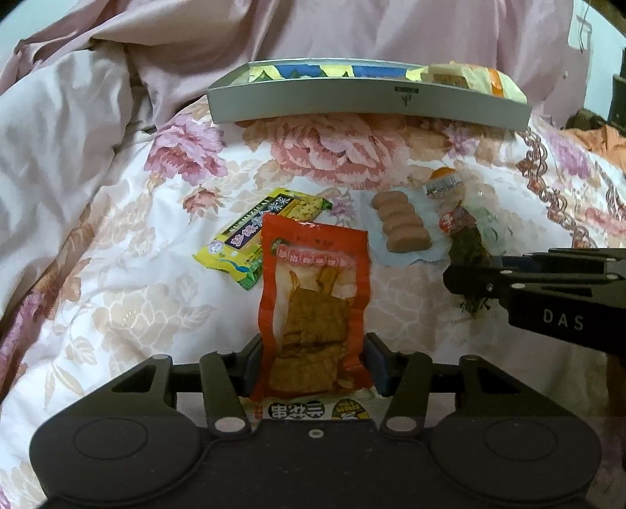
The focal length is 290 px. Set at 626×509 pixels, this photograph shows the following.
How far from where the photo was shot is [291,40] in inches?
17.38

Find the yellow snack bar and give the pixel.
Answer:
(258, 237)

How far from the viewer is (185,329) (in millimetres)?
160

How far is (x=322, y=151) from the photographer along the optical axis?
28.9 centimetres

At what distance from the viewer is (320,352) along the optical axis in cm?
14.6

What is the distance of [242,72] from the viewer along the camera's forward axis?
1.151 ft

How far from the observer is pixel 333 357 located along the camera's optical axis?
0.478 feet

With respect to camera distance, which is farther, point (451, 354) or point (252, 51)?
point (252, 51)

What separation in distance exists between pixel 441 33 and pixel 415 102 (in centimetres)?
42.8

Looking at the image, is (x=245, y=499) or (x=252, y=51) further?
(x=252, y=51)

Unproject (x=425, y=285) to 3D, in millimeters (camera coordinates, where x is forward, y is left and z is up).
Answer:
(193, -75, -11)

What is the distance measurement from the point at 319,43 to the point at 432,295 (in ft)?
1.754

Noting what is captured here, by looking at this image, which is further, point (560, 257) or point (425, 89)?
point (425, 89)

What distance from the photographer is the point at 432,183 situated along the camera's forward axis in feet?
0.832

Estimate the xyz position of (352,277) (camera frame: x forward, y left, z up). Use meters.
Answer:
(0.188, -0.023, -0.005)

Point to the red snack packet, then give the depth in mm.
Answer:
[313,309], 164 mm

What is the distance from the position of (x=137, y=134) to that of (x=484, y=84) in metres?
0.452

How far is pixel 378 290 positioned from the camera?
0.630 ft

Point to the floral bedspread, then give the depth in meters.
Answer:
(129, 297), 0.164 meters

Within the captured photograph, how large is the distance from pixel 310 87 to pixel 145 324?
0.225 metres
